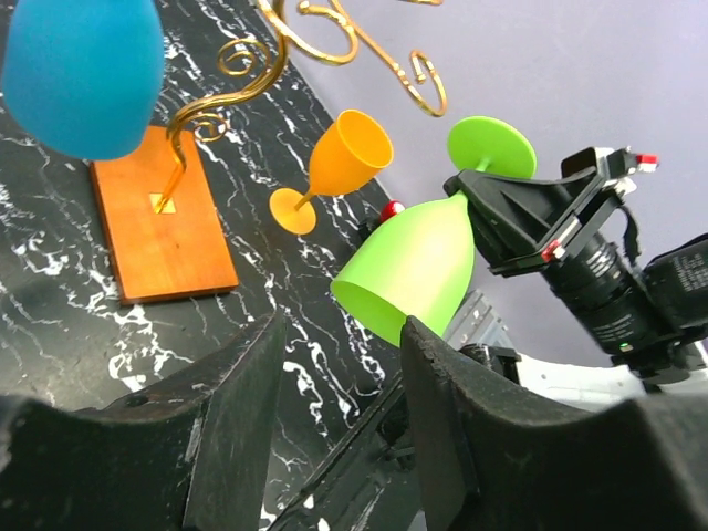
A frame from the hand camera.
please estimate depth for point x=358, y=433
(in centimetres) A rough figure will do. Digits only.
52

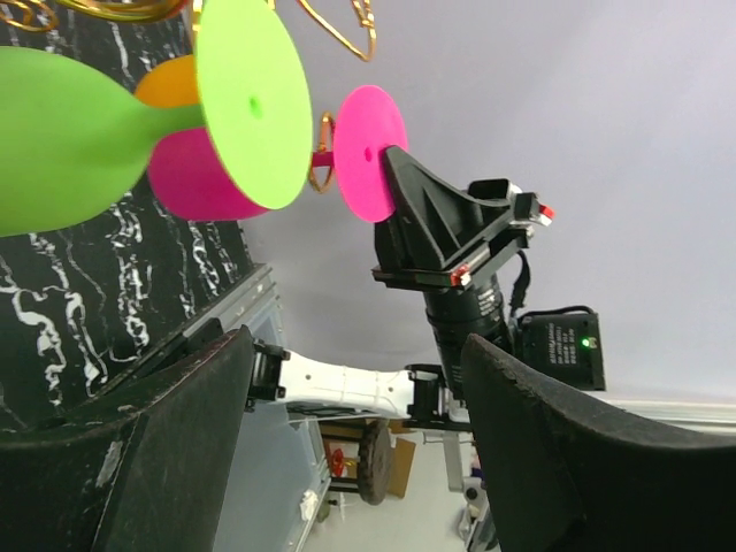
please estimate depth for point x=416, y=89
(in centimetres) A rough figure will do. Digits only.
63

